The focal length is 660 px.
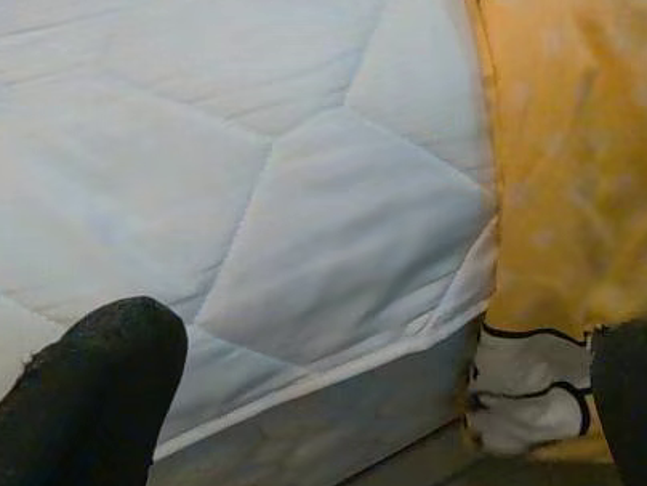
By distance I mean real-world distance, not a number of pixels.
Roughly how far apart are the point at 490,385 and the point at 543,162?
0.15 meters

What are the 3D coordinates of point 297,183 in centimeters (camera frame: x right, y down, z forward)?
(-1.1, -2.4, 26.9)

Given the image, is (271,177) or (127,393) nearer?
(127,393)

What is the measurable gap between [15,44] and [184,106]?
0.293ft

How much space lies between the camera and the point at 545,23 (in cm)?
28.3

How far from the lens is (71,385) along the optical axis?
2.80 inches

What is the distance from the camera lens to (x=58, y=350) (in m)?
0.08

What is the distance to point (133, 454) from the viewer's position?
7.8 cm

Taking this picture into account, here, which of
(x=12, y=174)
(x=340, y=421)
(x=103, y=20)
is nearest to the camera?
(x=12, y=174)

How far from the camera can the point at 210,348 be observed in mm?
268

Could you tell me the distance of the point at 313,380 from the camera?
11.79 inches

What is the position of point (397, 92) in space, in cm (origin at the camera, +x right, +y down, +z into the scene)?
(3.1, -6.2, 27.6)

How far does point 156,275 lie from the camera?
25.9cm

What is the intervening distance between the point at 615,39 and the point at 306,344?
0.613 feet

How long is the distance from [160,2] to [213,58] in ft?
0.14

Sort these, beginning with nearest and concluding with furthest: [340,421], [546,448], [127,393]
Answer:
[127,393]
[340,421]
[546,448]

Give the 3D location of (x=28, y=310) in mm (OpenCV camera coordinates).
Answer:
(-115, 27, 251)

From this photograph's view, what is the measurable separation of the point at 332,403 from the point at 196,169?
0.460 ft

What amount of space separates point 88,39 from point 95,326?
244mm

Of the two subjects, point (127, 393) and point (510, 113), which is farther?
point (510, 113)

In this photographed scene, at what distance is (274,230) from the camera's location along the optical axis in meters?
0.27

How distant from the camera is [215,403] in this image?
28.2 cm

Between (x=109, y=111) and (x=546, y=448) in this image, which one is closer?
(x=109, y=111)
